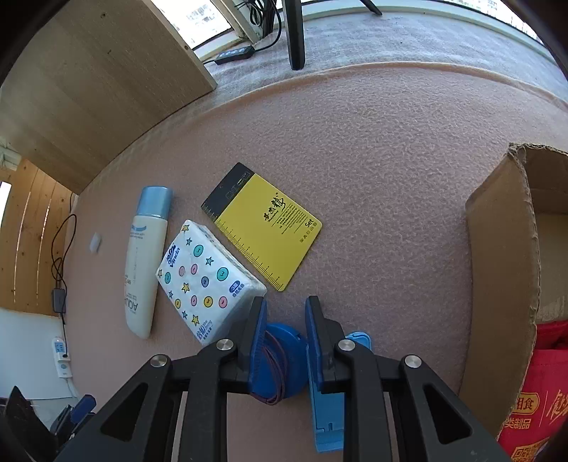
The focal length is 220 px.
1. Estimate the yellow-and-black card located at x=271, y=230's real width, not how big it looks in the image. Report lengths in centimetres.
4.9 centimetres
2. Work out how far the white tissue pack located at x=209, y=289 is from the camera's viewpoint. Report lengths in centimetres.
12.1 centimetres
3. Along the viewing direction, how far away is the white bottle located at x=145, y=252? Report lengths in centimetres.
16.1 centimetres
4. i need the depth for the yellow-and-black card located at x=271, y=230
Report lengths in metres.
0.143 metres
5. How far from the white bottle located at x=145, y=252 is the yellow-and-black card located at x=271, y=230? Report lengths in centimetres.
11.4 centimetres
